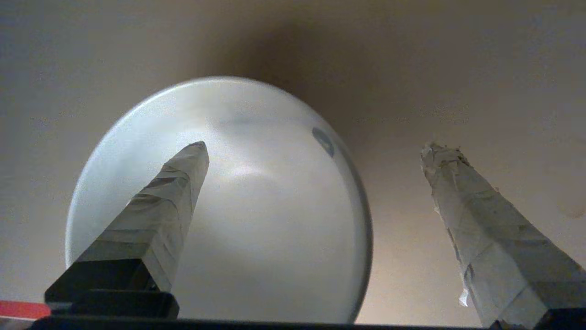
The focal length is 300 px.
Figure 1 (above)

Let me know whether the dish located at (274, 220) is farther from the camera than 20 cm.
no

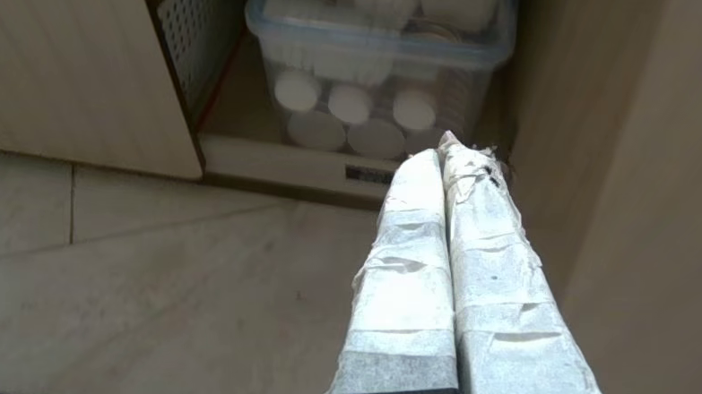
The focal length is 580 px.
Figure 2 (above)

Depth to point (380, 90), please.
69.0 cm

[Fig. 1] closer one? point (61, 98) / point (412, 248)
point (412, 248)

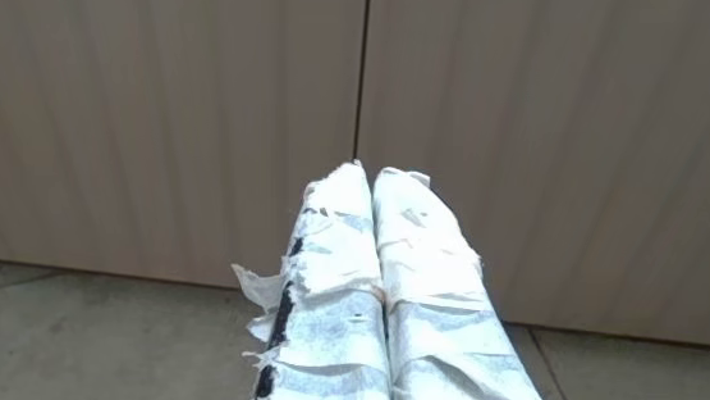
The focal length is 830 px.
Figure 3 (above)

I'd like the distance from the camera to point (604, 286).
75.8 cm

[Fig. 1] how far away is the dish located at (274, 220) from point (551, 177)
13.8 cm

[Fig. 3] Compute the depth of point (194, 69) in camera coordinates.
59.6 cm

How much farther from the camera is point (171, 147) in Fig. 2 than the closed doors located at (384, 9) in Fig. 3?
22.9 cm

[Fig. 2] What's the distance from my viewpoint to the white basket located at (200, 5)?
77.1 cm

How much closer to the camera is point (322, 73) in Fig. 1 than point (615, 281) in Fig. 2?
18.9 cm

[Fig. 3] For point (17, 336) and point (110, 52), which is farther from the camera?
point (17, 336)

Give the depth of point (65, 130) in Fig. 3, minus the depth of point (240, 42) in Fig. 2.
-27.9 cm

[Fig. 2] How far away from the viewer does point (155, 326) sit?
75.7 cm

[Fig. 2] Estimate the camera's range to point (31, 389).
71.3 cm

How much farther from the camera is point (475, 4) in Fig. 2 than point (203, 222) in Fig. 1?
54.9 cm

